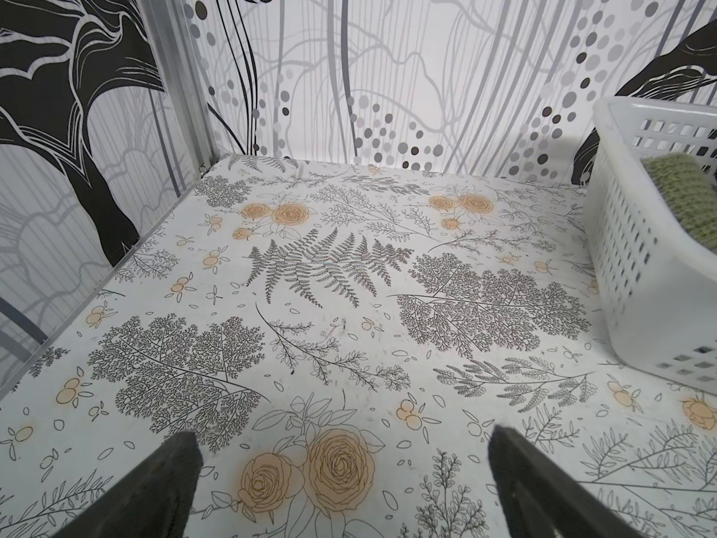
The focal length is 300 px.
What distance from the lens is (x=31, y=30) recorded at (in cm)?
23.0

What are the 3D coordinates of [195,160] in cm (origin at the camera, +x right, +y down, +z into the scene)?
(-24.8, -15.3, 44.2)

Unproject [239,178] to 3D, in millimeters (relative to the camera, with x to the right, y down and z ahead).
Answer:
(-153, -109, 380)

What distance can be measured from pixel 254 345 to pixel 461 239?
22.5 cm

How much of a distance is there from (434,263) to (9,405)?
32.5 centimetres

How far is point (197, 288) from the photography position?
251 millimetres

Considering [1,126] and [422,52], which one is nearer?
[1,126]

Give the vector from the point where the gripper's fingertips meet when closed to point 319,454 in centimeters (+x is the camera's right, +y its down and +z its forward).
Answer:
(-1.7, 4.9, 7.8)

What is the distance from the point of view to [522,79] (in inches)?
14.82

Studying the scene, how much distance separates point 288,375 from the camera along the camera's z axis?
0.670 feet

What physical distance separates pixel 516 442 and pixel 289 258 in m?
0.235

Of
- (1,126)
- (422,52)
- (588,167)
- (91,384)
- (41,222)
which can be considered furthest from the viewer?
(588,167)

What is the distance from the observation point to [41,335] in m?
0.249

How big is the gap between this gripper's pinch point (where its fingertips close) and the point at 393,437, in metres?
0.102

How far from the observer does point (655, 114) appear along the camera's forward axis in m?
0.330

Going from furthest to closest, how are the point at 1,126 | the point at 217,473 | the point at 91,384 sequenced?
the point at 1,126 → the point at 91,384 → the point at 217,473

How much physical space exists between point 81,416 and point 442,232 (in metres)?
0.324

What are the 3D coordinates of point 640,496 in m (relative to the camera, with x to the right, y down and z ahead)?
(0.153, 0.116, 0.174)

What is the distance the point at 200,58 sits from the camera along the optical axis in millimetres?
381

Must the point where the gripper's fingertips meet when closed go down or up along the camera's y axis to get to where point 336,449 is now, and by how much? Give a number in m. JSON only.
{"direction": "down", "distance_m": 0.048}

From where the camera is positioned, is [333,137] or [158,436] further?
[333,137]

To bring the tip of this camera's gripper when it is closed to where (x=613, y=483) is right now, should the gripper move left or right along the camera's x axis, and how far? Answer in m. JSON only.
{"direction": "right", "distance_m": 0.148}

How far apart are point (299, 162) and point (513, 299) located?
31.0 centimetres

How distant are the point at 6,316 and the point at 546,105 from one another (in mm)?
587

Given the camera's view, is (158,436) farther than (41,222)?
No

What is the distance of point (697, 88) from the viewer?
36.6 centimetres

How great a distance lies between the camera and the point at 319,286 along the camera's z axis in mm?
261
